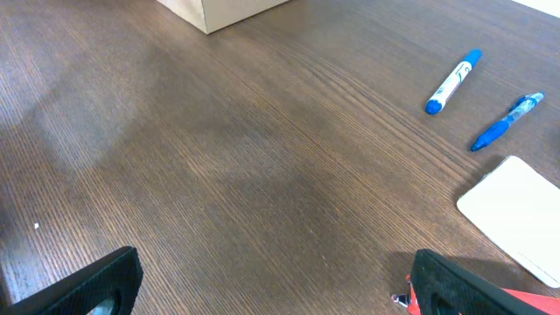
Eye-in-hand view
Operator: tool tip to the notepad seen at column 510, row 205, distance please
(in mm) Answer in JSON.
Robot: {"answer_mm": 224}
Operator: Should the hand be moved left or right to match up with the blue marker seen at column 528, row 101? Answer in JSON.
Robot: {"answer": "right"}
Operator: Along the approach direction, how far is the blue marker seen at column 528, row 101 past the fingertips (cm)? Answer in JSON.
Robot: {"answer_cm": 23.1}
